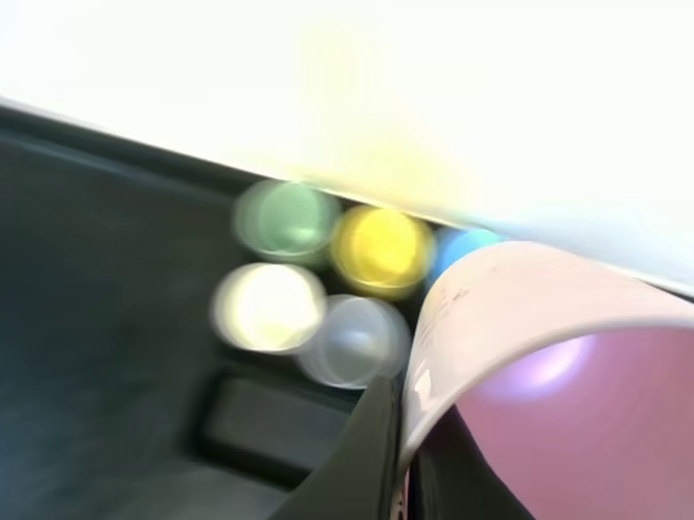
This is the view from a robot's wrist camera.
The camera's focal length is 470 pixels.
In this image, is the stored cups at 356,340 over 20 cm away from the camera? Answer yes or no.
Yes.
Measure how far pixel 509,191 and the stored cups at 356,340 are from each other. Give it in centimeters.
17.7 cm.
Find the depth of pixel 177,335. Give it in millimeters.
479 mm.
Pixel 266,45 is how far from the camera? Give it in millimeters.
329 mm.
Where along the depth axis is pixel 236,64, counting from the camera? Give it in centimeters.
35.6 cm.
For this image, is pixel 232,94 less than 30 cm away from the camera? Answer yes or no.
No.
